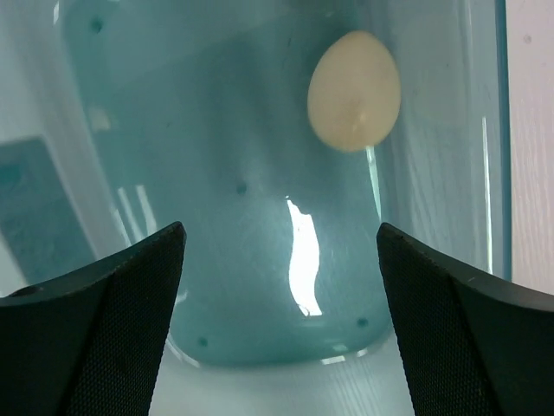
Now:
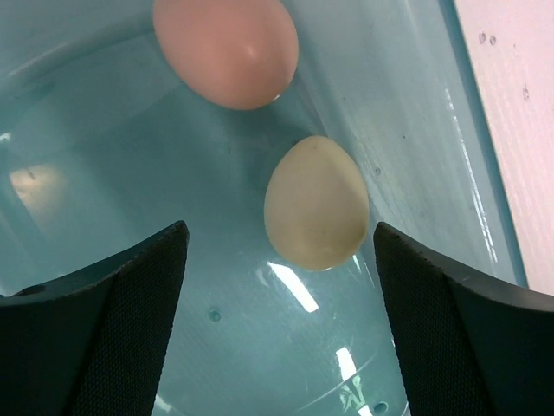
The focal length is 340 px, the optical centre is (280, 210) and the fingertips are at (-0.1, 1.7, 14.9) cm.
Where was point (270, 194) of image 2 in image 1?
[316, 77]
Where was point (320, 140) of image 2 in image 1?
[365, 38]
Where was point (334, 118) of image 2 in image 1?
[383, 18]
